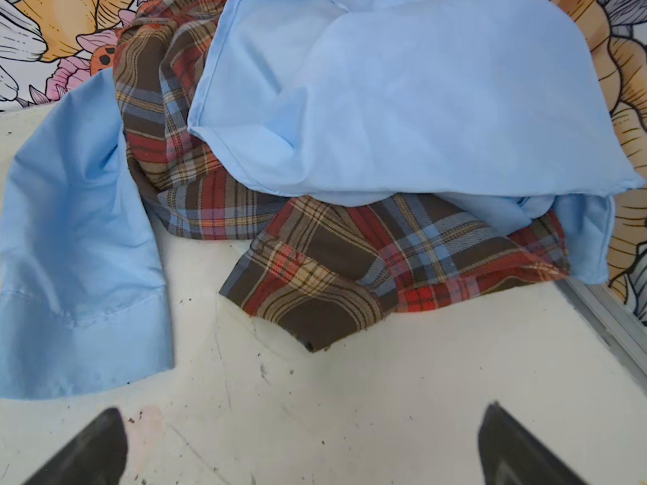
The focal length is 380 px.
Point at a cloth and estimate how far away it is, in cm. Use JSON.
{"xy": [377, 87], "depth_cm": 19.6}
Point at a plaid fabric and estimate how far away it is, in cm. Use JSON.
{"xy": [336, 266], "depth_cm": 24.9}
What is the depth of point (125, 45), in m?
0.30
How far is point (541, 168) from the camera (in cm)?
20.1
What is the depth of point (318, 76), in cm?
19.7
